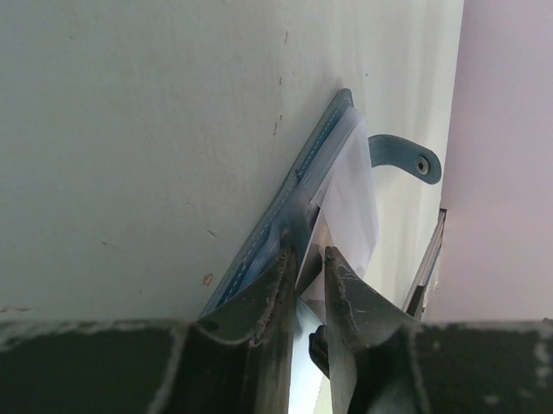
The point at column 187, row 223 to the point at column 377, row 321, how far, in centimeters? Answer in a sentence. The real-world distance between the point at column 187, row 223 and the point at column 377, row 321 is approximately 5.7 centimeters.
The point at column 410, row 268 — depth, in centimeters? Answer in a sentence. Relative to the camera, the point at column 410, row 268 sits at a depth of 44.8 centimeters.
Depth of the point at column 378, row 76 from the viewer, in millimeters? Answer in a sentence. In camera coordinates, the point at column 378, row 76 has a depth of 220 millimeters.
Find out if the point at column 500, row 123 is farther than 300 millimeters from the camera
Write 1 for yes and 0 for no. 1
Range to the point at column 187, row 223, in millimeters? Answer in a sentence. Looking through the camera, the point at column 187, row 223 is about 105 millimeters away.
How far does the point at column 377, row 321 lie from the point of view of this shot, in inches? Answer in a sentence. In camera coordinates, the point at column 377, row 321 has a depth of 2.9 inches.
